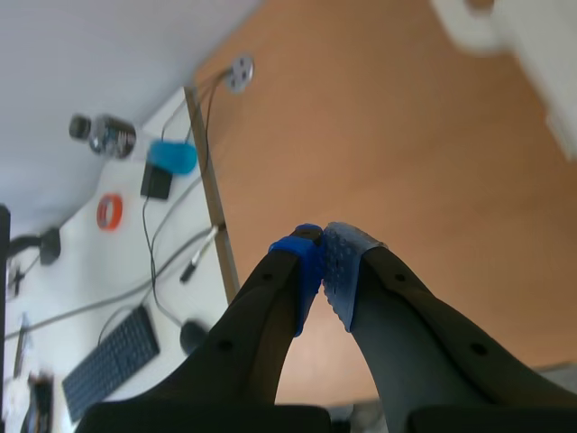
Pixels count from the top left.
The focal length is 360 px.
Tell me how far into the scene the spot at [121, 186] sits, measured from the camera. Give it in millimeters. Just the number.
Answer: 860
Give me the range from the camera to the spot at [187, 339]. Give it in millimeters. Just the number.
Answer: 626
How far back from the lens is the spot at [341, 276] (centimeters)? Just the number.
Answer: 11.2
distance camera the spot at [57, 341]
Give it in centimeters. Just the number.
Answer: 100.9
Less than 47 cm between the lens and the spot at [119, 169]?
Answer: no
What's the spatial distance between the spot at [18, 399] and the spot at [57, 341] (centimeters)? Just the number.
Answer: 27.1
